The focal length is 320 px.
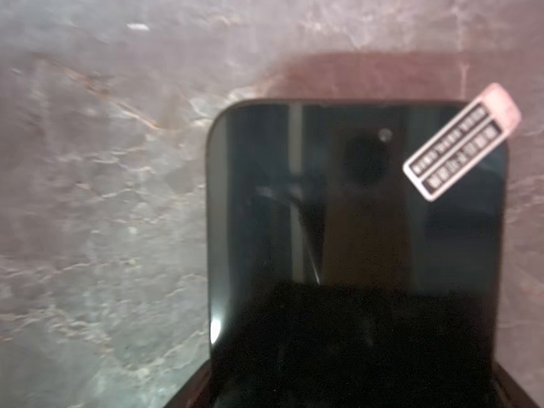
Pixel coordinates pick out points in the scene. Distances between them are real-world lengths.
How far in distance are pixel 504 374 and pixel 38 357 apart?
141 mm

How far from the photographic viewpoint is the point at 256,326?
8.2cm

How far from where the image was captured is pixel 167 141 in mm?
114

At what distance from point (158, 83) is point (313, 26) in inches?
2.09

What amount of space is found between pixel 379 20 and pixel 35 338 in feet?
0.48

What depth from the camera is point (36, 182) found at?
126 millimetres

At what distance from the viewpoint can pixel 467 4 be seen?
0.292 feet

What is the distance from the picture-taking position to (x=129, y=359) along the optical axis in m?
0.12

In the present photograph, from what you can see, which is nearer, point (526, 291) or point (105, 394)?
point (526, 291)

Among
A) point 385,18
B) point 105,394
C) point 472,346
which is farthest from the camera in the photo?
point 105,394

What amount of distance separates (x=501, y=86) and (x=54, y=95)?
0.476 feet

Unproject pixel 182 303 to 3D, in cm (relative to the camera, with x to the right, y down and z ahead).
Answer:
(-2.6, 2.9, 11.2)

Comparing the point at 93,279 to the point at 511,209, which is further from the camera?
the point at 93,279

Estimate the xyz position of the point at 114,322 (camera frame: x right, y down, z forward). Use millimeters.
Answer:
(-48, 35, 118)

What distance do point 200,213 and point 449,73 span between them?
0.09 meters

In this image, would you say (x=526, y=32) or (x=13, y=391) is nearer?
(x=526, y=32)

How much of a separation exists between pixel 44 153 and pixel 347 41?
105 millimetres

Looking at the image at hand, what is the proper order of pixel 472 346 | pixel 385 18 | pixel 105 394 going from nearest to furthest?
pixel 472 346 → pixel 385 18 → pixel 105 394

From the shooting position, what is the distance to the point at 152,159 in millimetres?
115

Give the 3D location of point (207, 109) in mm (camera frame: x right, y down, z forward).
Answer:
(-19, -29, 111)

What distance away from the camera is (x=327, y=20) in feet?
0.33

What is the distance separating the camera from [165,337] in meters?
0.11

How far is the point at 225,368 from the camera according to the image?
85 millimetres
